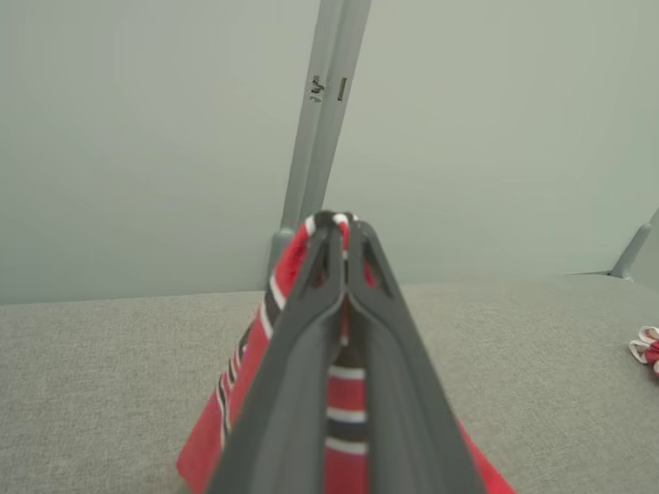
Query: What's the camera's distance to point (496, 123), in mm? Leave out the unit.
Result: 705
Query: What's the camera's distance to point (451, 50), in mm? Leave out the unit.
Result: 600
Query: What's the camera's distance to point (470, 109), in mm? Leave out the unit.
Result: 670
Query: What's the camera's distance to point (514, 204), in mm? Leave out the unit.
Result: 833
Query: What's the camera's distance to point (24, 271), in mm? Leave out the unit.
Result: 548
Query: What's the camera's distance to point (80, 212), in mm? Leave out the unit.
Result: 528
